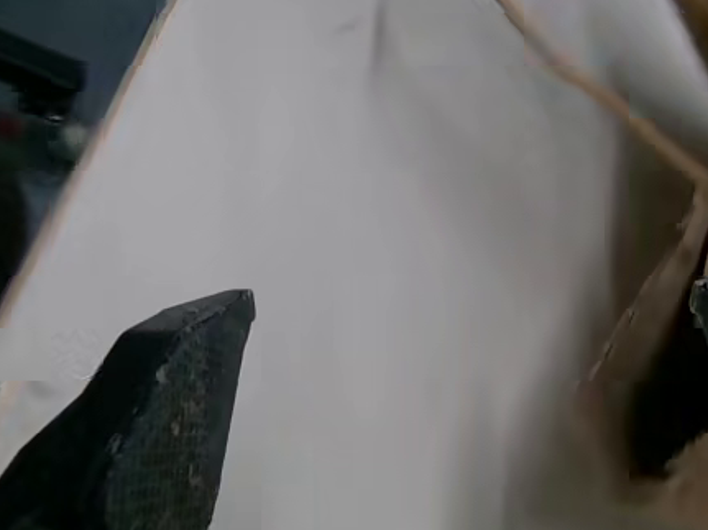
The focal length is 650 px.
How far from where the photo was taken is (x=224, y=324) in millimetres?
92

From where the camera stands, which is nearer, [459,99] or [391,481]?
[391,481]

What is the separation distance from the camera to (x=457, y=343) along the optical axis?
161mm

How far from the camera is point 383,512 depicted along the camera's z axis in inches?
5.28

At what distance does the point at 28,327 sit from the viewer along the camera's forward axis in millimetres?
122

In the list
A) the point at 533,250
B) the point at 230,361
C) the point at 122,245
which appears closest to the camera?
the point at 230,361

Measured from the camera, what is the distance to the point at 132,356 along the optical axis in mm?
75

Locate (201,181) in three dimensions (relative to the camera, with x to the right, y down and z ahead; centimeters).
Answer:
(-3.4, -1.9, 14.9)

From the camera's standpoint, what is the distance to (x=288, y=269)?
0.488ft

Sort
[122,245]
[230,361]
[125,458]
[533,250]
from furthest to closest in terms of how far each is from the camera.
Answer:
[533,250] > [122,245] > [230,361] > [125,458]

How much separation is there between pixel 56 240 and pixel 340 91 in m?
0.085

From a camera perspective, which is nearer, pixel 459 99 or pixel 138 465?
pixel 138 465

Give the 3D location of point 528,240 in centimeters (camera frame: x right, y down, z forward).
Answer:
(5.1, -0.7, 18.7)

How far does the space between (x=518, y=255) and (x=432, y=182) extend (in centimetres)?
3.2

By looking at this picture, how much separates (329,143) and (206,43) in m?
0.039

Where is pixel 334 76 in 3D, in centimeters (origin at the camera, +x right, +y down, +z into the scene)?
(-0.5, -5.3, 18.1)

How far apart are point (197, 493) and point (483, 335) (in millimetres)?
100

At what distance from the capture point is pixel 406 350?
154mm

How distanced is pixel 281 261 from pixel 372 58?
0.249 ft

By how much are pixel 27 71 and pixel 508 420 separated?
821 millimetres

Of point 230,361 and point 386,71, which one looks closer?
point 230,361

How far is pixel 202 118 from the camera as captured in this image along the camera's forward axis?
156 millimetres

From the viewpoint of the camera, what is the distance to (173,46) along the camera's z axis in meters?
0.161
